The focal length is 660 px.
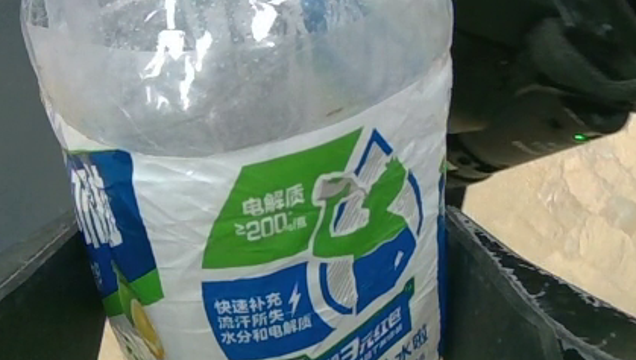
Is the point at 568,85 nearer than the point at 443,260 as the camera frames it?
No

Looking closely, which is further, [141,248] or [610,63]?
[610,63]

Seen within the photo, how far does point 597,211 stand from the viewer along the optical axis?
0.450 m

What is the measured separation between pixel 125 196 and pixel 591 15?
0.540 feet

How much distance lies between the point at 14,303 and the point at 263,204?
0.132ft

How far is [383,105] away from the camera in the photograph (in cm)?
8.9

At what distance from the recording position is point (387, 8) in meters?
0.088

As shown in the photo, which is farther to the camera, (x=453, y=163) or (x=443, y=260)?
(x=453, y=163)

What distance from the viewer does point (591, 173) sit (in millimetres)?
462

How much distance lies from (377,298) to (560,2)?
13.0cm

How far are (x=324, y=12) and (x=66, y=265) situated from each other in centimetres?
6.5

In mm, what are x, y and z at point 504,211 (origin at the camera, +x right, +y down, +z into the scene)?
(127, 21, 454)

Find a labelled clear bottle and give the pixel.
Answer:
[248,122]

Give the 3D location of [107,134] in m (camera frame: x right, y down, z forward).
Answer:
(-0.027, -0.006, 0.082)

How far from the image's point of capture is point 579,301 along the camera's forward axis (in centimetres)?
9.4

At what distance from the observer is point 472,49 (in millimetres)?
195

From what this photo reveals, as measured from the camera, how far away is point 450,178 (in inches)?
11.16

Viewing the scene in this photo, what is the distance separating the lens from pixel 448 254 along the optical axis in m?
0.129
